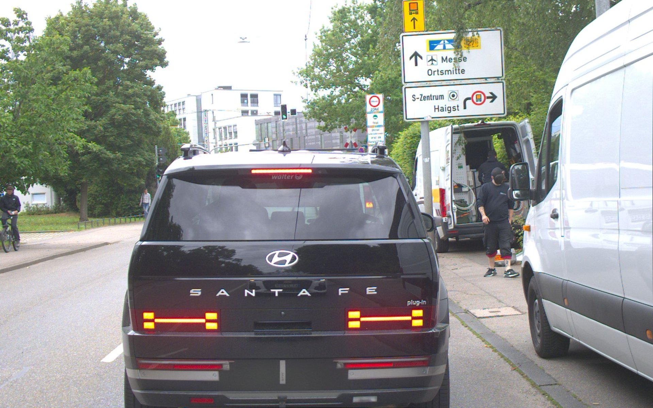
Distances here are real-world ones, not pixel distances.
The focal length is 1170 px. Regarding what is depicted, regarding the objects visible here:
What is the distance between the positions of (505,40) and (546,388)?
48.9ft

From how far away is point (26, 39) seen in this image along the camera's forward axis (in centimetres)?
3483

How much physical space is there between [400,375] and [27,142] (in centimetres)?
3021

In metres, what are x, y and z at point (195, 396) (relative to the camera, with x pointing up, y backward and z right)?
(-1.00, -5.98, -0.66)

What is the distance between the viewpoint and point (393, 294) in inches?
236

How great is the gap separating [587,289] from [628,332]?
112cm

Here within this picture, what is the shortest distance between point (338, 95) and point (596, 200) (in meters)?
54.0

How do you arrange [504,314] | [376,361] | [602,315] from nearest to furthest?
[376,361] → [602,315] → [504,314]

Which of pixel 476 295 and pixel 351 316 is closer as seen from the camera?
pixel 351 316

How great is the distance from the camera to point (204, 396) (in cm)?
600

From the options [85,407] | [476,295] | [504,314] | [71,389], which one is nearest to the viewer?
[85,407]

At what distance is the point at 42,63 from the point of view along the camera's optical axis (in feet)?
116

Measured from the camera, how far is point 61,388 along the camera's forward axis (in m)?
8.81

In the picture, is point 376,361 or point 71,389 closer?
point 376,361

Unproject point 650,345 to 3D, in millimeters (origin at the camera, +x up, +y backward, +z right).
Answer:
(-809, -6528, 1825)

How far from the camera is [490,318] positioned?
510 inches

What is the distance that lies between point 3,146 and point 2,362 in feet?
79.4

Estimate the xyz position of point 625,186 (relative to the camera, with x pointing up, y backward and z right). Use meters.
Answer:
(0.08, -6.85, 1.77)

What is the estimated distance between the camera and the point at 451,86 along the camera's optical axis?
2289 centimetres

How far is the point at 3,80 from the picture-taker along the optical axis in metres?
32.4

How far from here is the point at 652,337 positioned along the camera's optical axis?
6362 mm

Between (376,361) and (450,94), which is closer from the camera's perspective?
(376,361)

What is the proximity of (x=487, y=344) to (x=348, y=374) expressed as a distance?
17.7 ft
